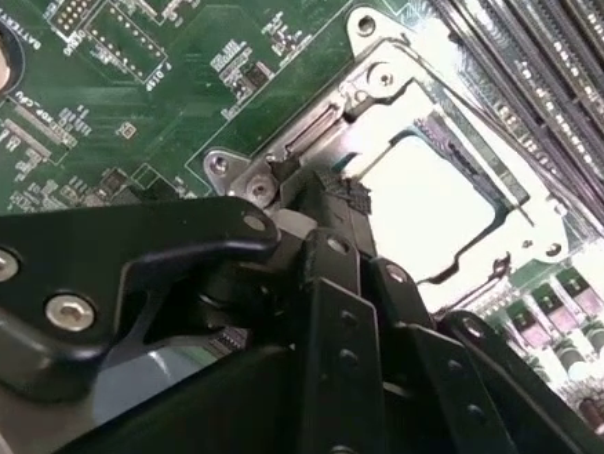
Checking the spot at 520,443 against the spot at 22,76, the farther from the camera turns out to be the spot at 22,76.
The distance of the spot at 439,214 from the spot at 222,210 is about 0.077 m.
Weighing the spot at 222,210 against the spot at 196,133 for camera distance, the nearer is the spot at 222,210.
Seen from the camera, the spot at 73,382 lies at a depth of 0.068 m.
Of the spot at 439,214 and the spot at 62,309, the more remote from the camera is the spot at 439,214.
